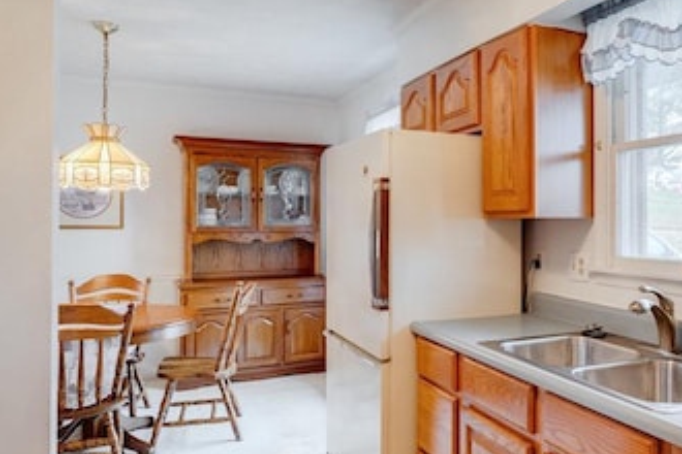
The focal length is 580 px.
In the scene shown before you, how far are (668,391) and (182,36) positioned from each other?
10.9 ft

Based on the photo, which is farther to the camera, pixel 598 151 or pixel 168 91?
pixel 168 91

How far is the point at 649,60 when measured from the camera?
5.86 feet

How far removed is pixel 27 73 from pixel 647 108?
82.4 inches

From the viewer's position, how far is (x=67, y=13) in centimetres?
348

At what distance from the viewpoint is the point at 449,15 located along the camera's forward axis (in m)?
2.75

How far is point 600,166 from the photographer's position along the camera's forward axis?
2190 millimetres

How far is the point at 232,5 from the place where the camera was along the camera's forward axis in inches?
125

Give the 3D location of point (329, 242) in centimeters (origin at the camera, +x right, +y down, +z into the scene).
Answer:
(-3, 8, 302)

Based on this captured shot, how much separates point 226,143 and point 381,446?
331cm

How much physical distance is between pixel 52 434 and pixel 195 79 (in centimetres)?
341

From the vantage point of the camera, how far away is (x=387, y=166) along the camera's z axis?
2.33 m

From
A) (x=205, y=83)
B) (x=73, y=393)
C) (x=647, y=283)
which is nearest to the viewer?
(x=647, y=283)

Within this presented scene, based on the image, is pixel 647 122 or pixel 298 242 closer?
pixel 647 122

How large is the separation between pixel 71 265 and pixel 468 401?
388 centimetres

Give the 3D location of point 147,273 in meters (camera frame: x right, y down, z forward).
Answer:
(-1.50, 0.37, 5.17)

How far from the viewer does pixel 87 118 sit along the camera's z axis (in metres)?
5.10

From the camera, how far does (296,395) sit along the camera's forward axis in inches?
178

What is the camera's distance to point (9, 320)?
6.71ft

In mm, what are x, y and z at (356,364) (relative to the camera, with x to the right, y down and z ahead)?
(91, 610, 2646)

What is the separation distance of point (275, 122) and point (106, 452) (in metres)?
3.01

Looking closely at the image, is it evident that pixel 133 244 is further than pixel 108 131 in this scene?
Yes

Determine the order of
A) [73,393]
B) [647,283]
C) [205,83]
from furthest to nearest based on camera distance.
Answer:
[205,83] > [73,393] > [647,283]
